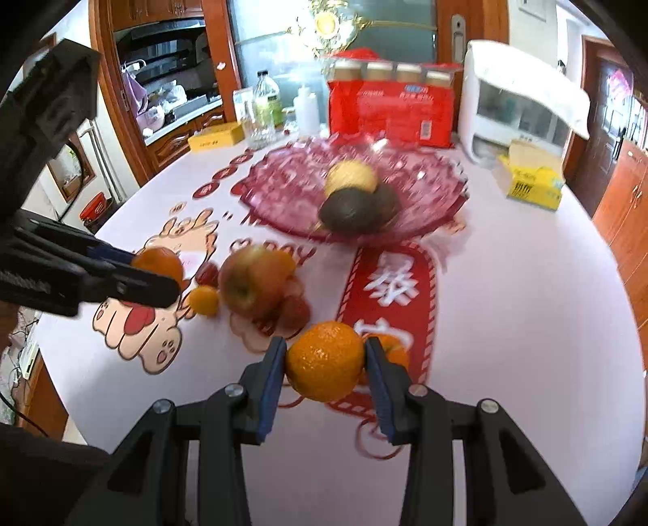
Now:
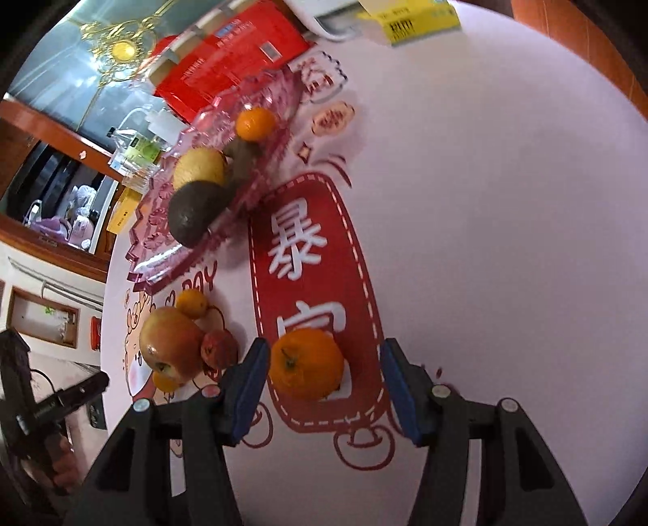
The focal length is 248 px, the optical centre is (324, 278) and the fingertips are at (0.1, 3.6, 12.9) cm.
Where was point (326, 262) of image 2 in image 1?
[412, 307]
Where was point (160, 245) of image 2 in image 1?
[271, 200]
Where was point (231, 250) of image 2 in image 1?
[334, 252]
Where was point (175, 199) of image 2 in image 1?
[349, 192]
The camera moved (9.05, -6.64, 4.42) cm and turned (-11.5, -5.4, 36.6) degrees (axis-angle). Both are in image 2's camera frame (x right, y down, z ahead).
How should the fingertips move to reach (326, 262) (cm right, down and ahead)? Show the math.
Match in image 1: (412, 307)
Lens distortion: small
With the camera's turn undone = (412, 307) rotated by (11.5, 5.4, -36.6) degrees = (424, 191)
Parallax in x = 424 - 326 = 98 px
Pixels from centre = 424 - 324 = 100 px
Depth = (focal length * move right - pixels from centre * move ahead) / parallax = (248 * 9.05 - 100 * 4.42) / 98 = (2244.4 - 442) / 98 = 1802.4 / 98 = 18.4 cm
Right of the camera = (x - centre x) * depth / focal length = (326 - 324) * 18.4 / 248 = 0.1 cm
Down from the camera = (y - centre y) * depth / focal length = (262 - 278) * 18.4 / 248 = -1.2 cm
From the fingertips = (right, down, depth) - fingertips = (0.1, -1.2, 18.4) - (0.1, 3.6, 12.9) = (0.0, -4.8, 5.5) cm
Would the fingertips close on that exact spot? no
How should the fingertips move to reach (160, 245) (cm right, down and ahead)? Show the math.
Match in image 1: (271, 200)
Lens distortion: too large to triangulate
Estimated depth ≈ 24.6 cm
Right of the camera ≈ -19.6 cm
Down from the camera ≈ -3.9 cm
From the fingertips = (right, down, depth) - fingertips = (-19.6, -3.9, 24.6) - (0.1, 3.6, 12.9) = (-19.7, -7.5, 11.7) cm
Would the fingertips close on that exact spot? no
